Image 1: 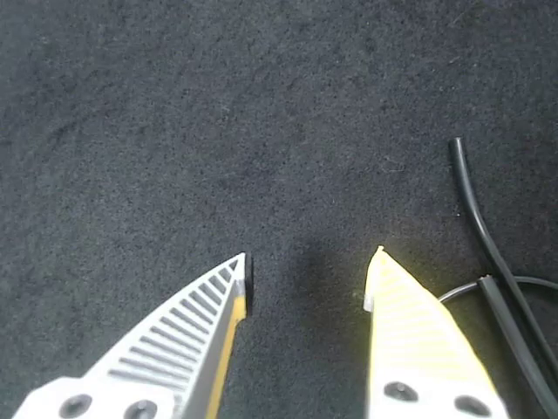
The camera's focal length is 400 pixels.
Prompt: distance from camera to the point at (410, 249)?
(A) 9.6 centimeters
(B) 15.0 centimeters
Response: B

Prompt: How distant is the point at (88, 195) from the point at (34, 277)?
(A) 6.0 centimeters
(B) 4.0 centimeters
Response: B

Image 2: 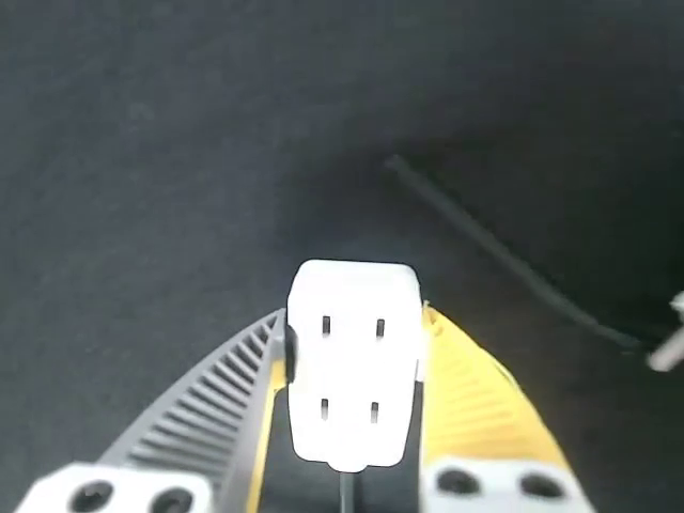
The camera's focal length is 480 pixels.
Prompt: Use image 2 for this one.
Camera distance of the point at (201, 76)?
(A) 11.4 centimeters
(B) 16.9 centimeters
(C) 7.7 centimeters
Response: A

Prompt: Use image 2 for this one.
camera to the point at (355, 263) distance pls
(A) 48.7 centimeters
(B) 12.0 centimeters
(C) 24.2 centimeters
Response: B

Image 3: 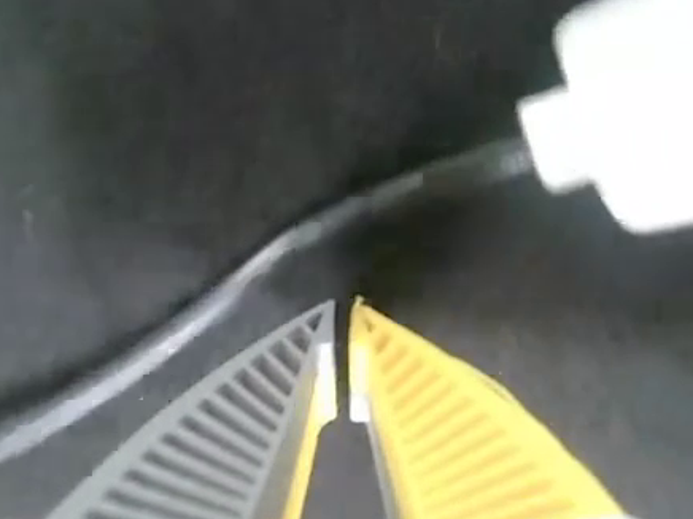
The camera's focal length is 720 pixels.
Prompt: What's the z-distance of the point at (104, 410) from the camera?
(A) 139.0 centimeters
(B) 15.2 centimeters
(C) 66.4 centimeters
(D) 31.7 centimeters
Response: B

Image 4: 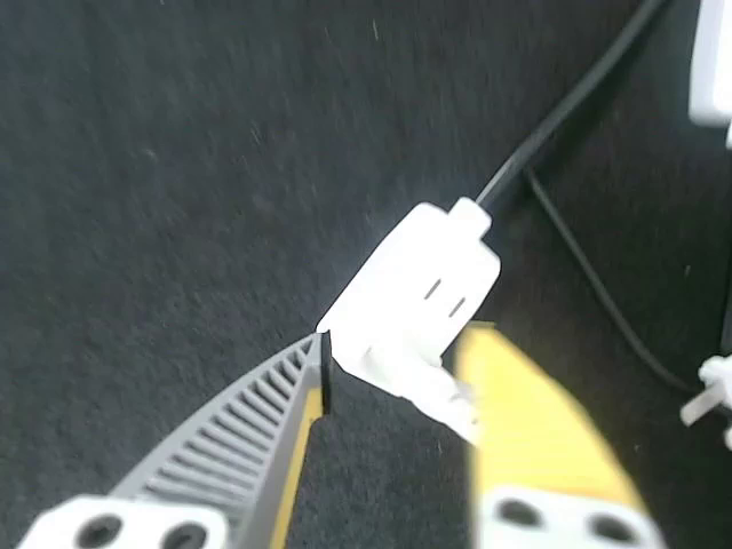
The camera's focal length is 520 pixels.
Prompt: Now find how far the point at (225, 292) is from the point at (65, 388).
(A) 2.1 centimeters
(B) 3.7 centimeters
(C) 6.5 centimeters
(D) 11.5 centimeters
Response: C

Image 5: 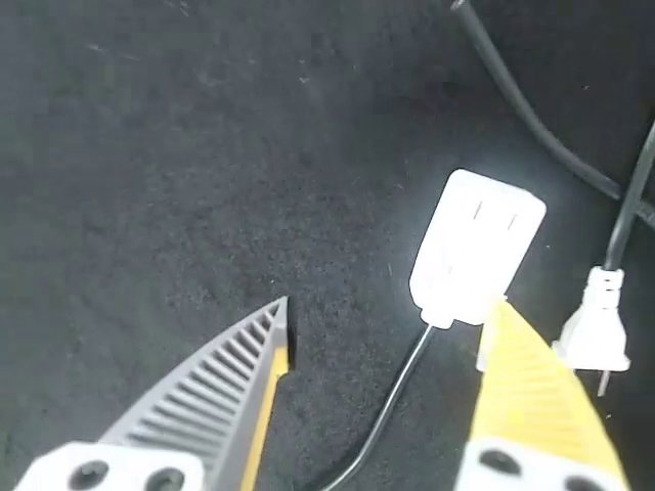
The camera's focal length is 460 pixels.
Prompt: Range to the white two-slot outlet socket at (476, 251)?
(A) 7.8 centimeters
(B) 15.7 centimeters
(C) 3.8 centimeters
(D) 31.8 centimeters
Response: B

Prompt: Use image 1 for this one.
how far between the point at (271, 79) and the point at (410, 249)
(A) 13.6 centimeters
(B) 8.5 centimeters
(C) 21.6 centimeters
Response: B

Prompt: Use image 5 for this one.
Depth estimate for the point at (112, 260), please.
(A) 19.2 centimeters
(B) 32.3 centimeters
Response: A

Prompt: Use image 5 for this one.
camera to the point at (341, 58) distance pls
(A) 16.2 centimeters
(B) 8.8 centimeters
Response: A

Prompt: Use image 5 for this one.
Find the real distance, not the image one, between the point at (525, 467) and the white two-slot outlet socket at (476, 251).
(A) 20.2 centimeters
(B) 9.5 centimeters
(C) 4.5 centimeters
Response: B

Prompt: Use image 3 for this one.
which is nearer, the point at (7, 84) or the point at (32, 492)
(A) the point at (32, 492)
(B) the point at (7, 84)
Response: B

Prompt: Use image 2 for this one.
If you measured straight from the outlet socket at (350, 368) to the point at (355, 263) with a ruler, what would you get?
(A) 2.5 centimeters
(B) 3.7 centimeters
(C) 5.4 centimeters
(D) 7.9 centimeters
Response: A

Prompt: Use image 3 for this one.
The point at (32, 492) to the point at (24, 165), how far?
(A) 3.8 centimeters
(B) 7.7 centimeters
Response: B

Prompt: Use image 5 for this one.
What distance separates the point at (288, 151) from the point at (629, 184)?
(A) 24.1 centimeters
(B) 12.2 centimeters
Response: B

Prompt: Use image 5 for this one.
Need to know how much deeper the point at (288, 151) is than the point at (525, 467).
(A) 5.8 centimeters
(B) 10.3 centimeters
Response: B

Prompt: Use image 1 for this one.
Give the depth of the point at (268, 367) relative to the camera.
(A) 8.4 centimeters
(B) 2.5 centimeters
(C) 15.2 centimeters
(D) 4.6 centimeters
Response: C

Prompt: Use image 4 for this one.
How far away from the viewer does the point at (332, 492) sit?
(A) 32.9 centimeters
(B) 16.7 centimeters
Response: B

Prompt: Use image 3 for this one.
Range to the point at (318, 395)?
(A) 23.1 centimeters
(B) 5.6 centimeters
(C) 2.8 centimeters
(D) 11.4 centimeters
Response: D

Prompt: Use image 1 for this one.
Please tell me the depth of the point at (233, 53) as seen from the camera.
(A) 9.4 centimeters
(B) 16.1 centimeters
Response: B

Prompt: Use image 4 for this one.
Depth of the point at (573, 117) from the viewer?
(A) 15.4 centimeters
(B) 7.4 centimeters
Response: A

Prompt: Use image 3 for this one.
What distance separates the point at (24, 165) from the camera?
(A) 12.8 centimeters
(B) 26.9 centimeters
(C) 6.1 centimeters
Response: A

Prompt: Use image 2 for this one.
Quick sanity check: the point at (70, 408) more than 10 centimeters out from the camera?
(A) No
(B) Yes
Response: B

